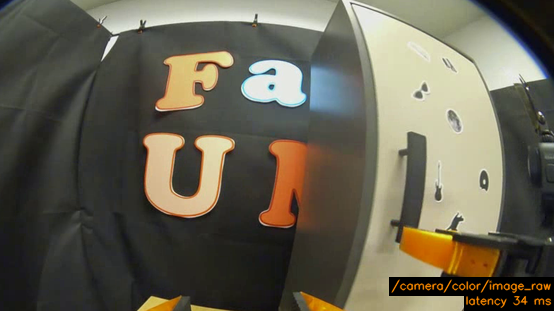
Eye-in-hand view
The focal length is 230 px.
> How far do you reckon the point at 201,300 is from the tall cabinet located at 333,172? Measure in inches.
I'd say 27.1 inches.
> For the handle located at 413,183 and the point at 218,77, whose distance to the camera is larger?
The point at 218,77 is deeper.
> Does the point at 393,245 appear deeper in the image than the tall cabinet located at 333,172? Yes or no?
No.
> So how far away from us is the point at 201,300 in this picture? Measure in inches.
Its depth is about 24.0 inches.
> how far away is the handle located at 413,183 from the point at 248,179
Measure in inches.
The distance is about 21.2 inches.
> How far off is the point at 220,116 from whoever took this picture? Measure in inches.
Maybe 29.6 inches.
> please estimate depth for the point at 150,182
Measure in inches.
Around 26.3 inches.
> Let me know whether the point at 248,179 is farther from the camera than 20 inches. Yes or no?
Yes.
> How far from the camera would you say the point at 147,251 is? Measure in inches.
I'd estimate 24.6 inches.
